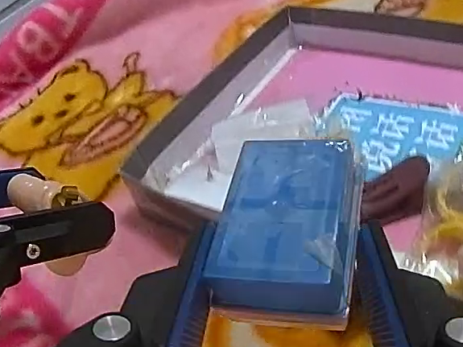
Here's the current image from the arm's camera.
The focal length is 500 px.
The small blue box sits ten centimetres from the camera.
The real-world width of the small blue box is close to three centimetres.
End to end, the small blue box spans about four centimetres.
